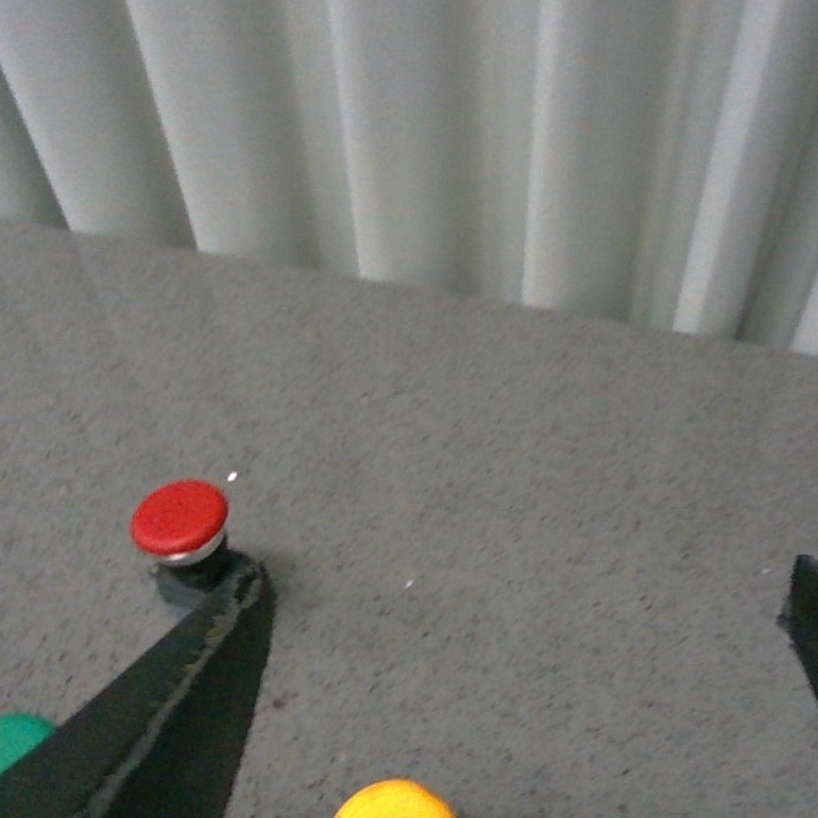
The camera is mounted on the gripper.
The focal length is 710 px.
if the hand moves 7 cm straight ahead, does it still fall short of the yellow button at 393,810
No

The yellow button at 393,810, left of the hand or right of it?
Left

